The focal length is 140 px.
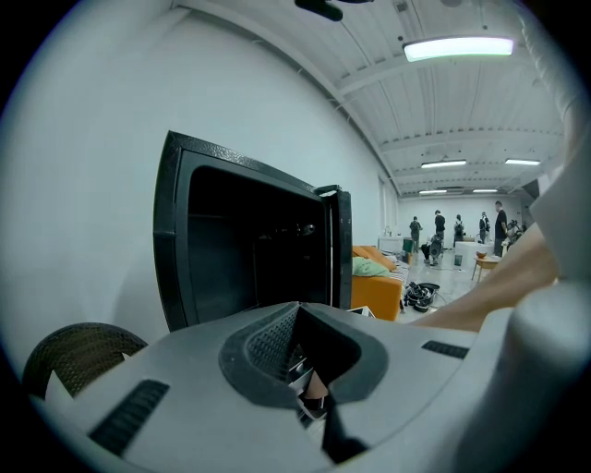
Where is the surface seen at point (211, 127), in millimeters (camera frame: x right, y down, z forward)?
(-458, -567, 561)

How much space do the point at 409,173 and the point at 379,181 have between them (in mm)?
1362

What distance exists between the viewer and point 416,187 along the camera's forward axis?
172.41 inches

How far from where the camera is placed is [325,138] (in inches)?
51.73

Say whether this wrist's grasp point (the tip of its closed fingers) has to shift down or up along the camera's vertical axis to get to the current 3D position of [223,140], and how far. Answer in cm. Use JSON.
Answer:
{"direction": "up", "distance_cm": 56.3}

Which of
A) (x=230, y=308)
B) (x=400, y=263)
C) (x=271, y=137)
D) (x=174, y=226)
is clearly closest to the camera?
(x=174, y=226)

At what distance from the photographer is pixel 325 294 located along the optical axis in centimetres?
37.4

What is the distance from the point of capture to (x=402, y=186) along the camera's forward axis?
182.90 inches

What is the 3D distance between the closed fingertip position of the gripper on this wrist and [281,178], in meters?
0.203

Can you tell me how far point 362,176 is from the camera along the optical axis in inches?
82.73

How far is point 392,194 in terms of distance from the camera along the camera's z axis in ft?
15.014

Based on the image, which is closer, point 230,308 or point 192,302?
point 192,302

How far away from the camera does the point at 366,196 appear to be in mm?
2198

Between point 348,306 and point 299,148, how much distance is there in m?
1.140

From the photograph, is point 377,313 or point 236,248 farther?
point 377,313

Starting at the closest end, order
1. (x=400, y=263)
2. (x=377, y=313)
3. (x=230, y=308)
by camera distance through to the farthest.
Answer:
(x=230, y=308), (x=377, y=313), (x=400, y=263)

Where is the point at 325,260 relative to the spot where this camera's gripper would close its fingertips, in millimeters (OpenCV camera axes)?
(68, 15, 264)

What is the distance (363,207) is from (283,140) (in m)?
1.648

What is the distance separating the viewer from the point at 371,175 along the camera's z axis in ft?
8.236

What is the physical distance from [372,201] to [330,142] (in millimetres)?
1623

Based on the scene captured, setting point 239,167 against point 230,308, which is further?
point 230,308

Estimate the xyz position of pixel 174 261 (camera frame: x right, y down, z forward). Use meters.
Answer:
(-0.123, 0.027, 0.111)

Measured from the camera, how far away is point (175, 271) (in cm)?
11.2

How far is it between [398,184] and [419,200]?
3.819 ft

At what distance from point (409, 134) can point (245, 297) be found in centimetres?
367.9

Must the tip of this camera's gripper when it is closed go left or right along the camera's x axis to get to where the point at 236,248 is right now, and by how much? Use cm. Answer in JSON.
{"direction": "left", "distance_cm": 23.1}

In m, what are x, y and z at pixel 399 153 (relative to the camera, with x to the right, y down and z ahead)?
(2.586, -2.069, 2.794)
